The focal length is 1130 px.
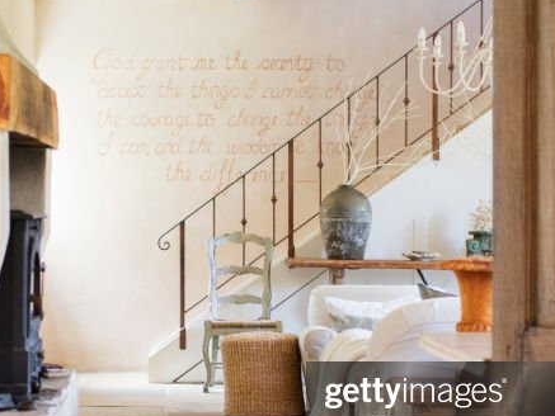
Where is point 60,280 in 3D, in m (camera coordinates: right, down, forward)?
(-1.77, 0.59, 9.07)

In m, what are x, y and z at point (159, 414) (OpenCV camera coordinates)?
(-0.75, 1.32, 7.13)

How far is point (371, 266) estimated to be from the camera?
830 centimetres

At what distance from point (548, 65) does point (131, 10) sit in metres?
7.41

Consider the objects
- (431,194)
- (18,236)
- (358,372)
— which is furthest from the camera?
(431,194)

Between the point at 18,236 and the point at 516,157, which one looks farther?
the point at 18,236

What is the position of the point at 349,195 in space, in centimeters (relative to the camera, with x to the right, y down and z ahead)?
(53, -9, 841)

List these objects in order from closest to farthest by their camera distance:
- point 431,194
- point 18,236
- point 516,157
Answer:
point 516,157 < point 18,236 < point 431,194

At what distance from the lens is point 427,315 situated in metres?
4.70

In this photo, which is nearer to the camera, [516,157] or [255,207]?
[516,157]

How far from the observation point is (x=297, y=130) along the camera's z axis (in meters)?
9.31

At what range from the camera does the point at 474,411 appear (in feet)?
15.5

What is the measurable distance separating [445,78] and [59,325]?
12.4 ft

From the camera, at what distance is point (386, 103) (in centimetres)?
947

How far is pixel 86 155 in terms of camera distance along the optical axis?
30.0 feet

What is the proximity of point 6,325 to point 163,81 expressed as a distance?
5.11m

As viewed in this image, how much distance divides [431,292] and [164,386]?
2136 millimetres

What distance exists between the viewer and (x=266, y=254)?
27.8ft

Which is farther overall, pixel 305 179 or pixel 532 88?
pixel 305 179

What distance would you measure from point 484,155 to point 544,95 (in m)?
6.98

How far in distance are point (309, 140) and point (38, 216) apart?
15.1 feet

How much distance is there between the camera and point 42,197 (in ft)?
17.1

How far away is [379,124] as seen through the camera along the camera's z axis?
9.41m
